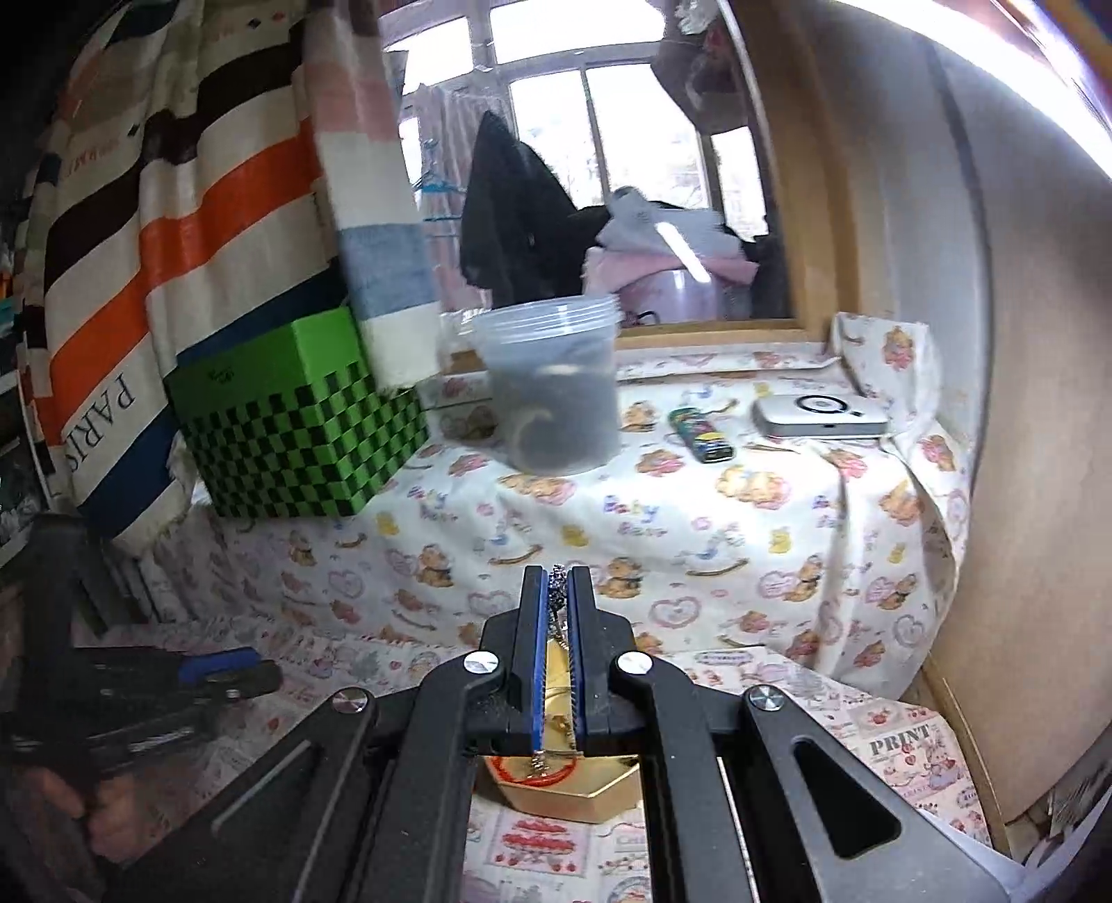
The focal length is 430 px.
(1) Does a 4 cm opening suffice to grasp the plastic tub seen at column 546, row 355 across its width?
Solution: no
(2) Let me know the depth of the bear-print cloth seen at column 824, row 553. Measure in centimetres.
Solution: 24.2 cm
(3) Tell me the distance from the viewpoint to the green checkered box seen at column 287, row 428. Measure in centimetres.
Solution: 23.4 cm
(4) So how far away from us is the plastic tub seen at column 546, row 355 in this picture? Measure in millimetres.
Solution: 234 mm
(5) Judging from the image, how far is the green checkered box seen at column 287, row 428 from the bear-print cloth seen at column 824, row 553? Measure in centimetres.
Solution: 36.2 cm
